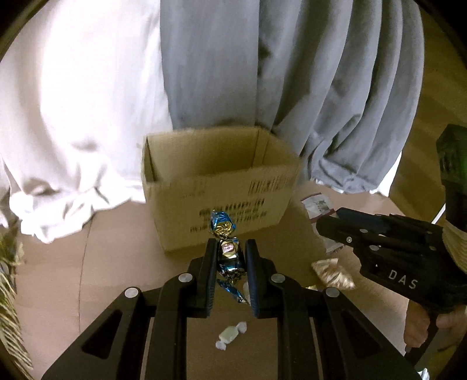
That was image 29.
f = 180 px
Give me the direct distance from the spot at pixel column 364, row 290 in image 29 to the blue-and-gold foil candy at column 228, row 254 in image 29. 32.8 centimeters.
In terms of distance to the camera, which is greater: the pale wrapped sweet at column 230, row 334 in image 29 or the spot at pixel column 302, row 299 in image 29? The pale wrapped sweet at column 230, row 334 in image 29.
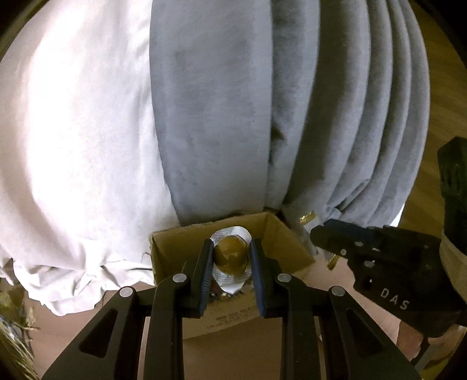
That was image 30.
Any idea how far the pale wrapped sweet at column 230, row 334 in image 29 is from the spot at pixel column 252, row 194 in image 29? 20.1 centimeters.
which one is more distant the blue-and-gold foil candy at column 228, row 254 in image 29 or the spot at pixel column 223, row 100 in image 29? The spot at pixel column 223, row 100 in image 29.
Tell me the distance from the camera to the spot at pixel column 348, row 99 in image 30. 19.5 centimeters.
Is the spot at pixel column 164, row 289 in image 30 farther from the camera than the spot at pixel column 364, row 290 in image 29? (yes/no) No.
